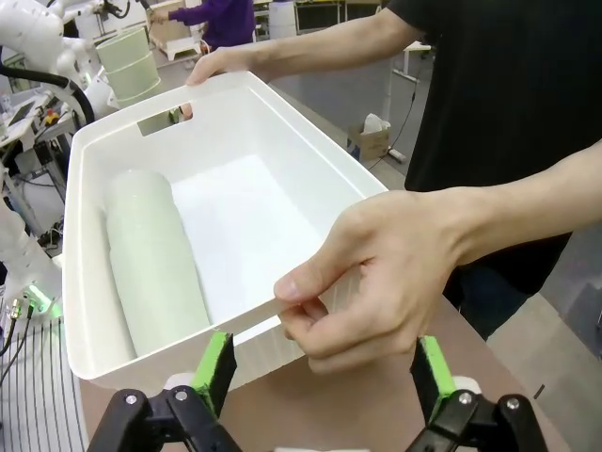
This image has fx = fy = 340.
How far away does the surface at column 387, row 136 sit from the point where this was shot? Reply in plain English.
The camera is 223.2cm from the surface at column 387, row 136.
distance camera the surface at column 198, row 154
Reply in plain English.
Looks like 48.2cm.
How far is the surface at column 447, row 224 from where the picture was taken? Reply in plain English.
Around 20.2cm.
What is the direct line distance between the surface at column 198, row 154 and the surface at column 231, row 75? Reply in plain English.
Approximately 12.8cm.
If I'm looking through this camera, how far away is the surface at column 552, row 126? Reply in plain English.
Its depth is about 35.1cm.
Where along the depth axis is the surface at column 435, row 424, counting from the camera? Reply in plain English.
8.1cm.
